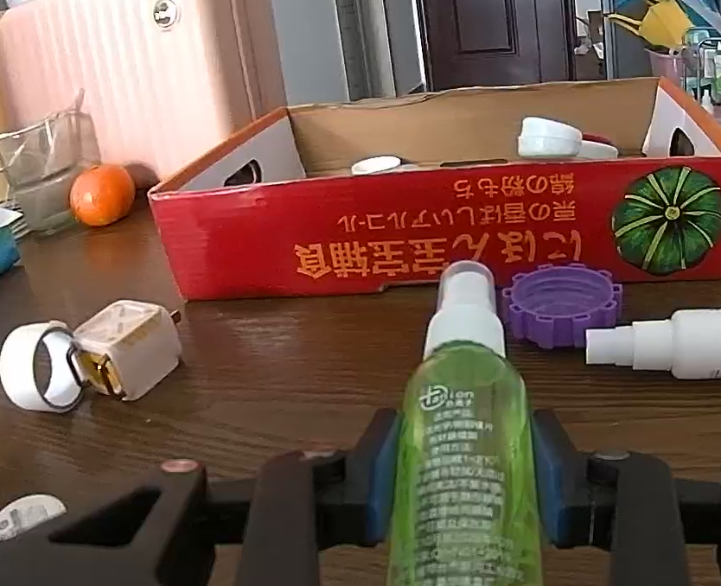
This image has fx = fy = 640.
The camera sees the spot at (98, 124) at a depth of 60.7 centimetres.
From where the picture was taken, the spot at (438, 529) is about 10.7 centimetres away.
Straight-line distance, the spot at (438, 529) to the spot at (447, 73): 492.1 centimetres.
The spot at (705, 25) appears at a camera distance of 194.9 centimetres.
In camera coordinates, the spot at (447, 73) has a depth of 467.8 centimetres.
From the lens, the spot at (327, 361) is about 30.6 centimetres away.
